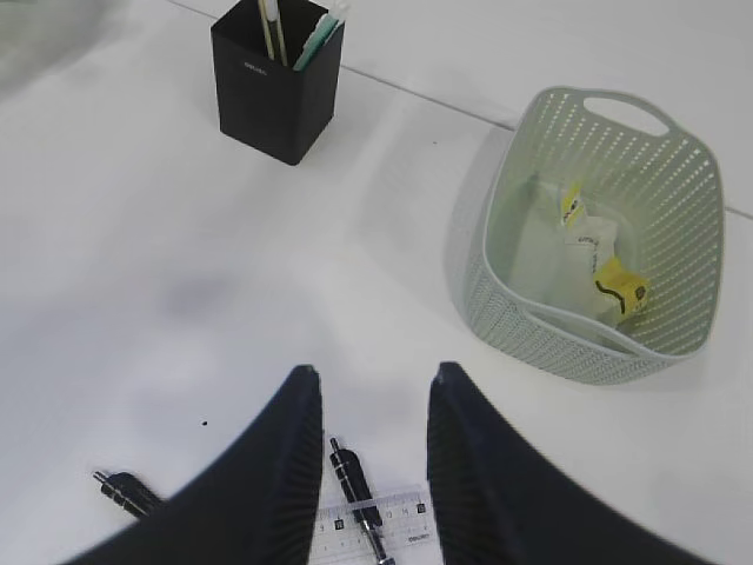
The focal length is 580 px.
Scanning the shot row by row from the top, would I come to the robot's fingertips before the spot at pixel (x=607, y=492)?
Yep.
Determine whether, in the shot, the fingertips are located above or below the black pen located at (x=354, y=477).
Above.
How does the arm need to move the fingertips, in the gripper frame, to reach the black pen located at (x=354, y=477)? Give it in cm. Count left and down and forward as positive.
(+0.9, +19.3, +16.7)
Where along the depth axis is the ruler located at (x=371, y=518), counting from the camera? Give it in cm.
34.0
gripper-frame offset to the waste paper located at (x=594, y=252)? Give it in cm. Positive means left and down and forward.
(-18.5, +11.6, +32.5)
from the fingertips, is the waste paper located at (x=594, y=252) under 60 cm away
Yep.
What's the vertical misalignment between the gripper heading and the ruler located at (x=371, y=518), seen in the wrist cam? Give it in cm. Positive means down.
+20.6
